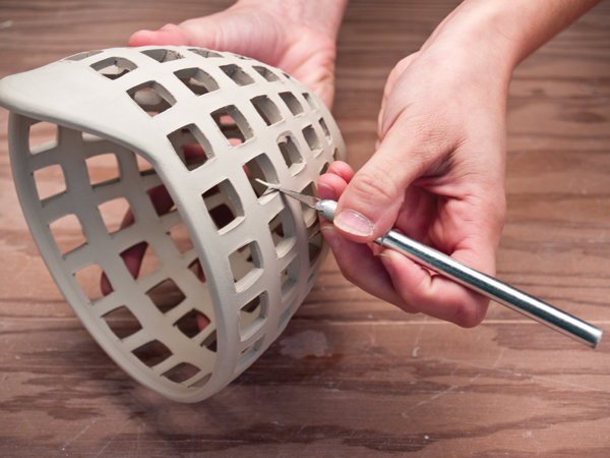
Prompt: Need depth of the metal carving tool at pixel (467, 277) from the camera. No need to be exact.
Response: ~22 cm

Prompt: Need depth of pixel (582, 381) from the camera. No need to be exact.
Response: ~28 cm

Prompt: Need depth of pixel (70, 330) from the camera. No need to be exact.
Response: ~30 cm

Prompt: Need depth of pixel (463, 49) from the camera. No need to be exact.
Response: ~27 cm

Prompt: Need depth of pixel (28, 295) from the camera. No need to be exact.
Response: ~31 cm

